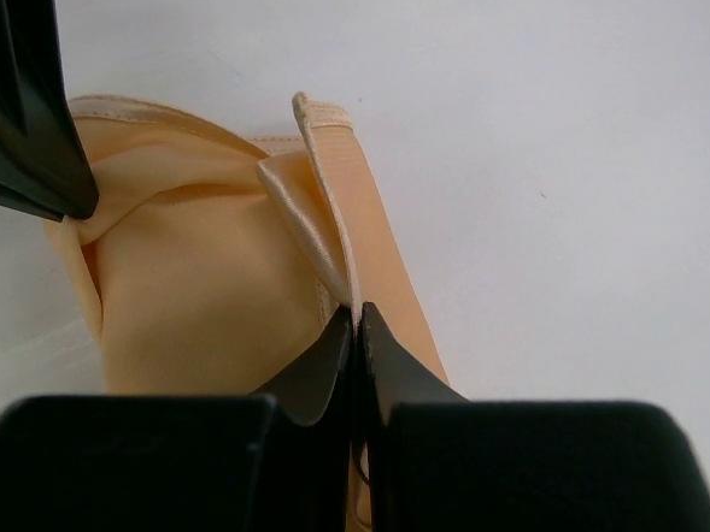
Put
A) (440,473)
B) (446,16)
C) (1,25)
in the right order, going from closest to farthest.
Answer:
(440,473) < (1,25) < (446,16)

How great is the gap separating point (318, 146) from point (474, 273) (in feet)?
0.282

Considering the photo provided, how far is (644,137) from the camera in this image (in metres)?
0.272

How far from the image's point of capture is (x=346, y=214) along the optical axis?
0.154 meters

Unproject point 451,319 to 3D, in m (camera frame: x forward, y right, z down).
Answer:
(0.186, 0.038, 0.021)

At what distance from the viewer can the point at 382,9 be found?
229 millimetres

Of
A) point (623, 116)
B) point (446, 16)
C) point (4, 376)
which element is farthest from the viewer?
point (623, 116)

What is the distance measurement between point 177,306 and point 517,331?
5.21 inches

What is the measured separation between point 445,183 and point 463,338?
69mm

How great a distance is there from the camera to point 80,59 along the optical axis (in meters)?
0.168

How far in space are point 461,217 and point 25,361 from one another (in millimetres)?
163

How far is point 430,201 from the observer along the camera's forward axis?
20.1 centimetres

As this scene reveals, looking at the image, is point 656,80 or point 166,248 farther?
point 656,80

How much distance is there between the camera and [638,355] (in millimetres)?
214

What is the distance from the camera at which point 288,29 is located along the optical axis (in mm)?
205

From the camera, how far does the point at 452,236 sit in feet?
0.653

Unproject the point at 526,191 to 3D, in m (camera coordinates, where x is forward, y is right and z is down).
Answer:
(0.223, 0.082, -0.035)

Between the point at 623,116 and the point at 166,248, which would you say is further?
the point at 623,116

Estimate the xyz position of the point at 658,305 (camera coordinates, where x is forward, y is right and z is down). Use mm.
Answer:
(229, 151, 19)

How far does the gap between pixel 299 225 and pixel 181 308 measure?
4.4cm

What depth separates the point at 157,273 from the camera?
5.78 inches

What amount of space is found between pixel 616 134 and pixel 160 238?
24.8 cm
